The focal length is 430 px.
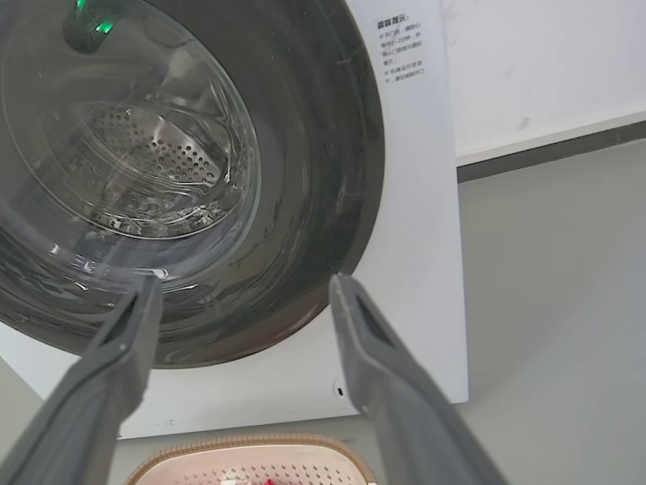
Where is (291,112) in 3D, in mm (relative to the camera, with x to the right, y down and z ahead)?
(-25, -98, 331)

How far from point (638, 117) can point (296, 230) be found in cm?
95.2

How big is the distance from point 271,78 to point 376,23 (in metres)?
0.086

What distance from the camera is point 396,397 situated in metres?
0.083

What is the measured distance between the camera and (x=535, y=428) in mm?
593

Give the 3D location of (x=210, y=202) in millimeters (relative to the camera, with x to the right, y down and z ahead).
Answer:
(-121, -44, 451)

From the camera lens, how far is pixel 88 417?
0.223 feet

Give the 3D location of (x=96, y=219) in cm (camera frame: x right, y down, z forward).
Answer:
(-25.7, -2.8, 45.3)

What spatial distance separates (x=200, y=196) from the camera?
1.476ft

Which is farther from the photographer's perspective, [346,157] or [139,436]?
[139,436]

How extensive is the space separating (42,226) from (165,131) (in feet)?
0.593

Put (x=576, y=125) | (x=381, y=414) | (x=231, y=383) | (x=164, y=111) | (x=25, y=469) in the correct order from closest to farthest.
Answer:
1. (x=25, y=469)
2. (x=381, y=414)
3. (x=164, y=111)
4. (x=231, y=383)
5. (x=576, y=125)

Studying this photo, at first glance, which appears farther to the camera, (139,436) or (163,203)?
(139,436)

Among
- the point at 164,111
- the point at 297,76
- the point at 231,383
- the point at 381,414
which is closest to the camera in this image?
the point at 381,414

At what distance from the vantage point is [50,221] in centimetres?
43.3

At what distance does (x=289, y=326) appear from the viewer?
1.446ft

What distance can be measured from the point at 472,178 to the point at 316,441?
0.805 m

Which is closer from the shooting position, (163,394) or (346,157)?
(346,157)

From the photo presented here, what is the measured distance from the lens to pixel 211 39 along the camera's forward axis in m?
0.303

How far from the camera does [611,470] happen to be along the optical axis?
0.537 m

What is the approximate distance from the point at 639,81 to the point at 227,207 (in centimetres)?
94.6

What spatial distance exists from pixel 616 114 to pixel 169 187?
0.980 meters

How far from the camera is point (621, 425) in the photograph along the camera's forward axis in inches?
22.68
